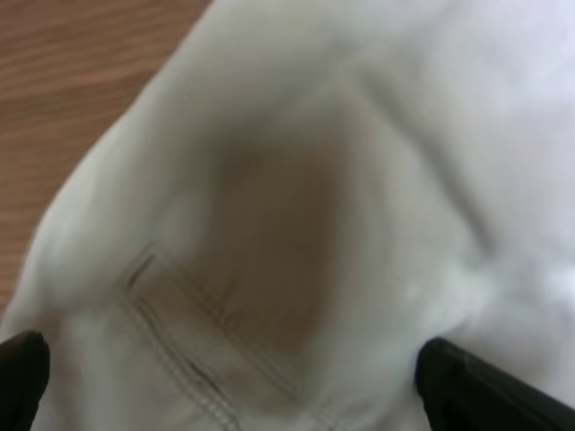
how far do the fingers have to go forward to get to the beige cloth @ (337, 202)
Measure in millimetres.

24 millimetres

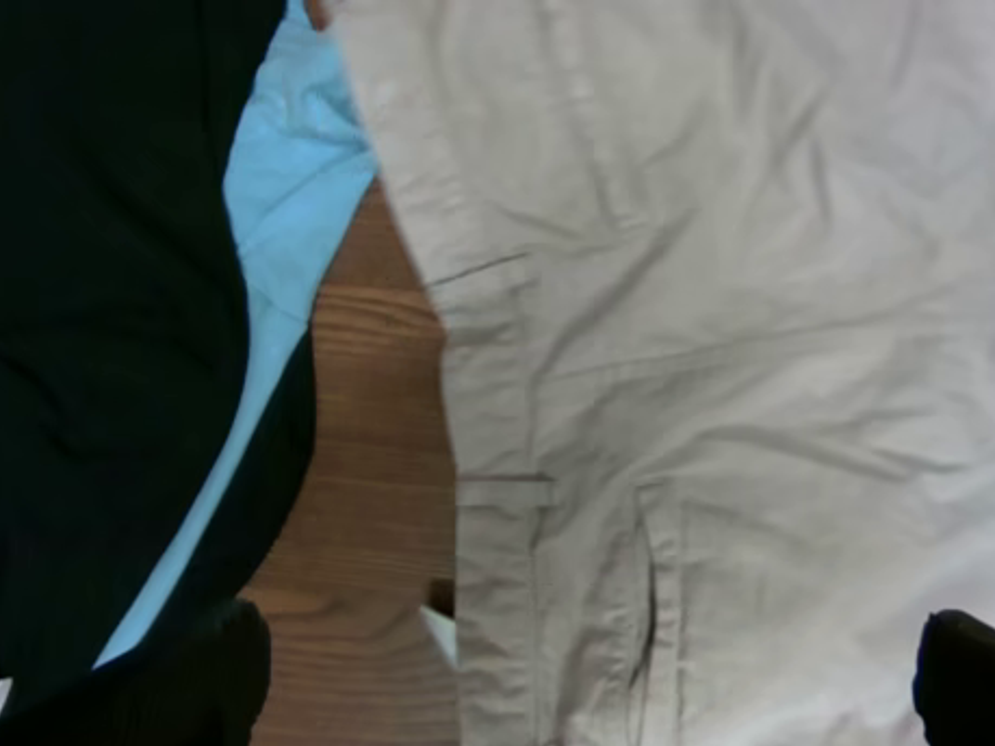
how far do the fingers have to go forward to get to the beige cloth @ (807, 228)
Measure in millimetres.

271 millimetres

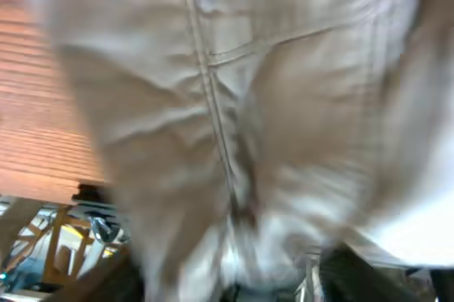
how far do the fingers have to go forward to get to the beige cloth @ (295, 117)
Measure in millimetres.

99 millimetres

